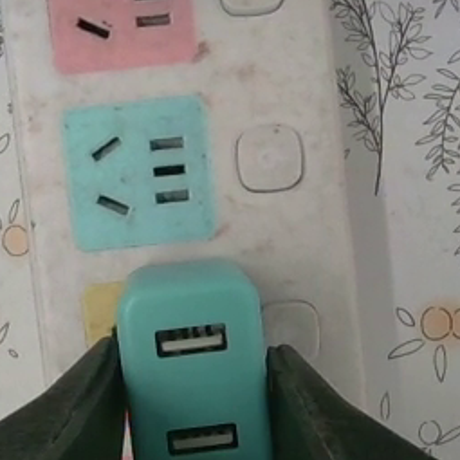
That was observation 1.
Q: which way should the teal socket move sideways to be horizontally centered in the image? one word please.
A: right
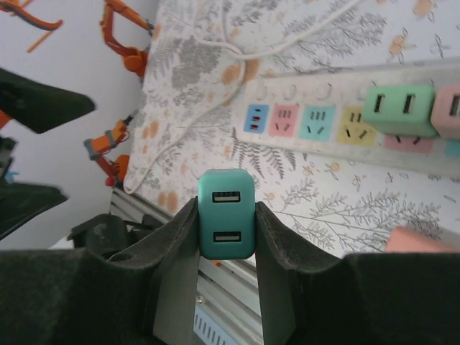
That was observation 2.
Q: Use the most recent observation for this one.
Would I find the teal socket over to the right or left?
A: right
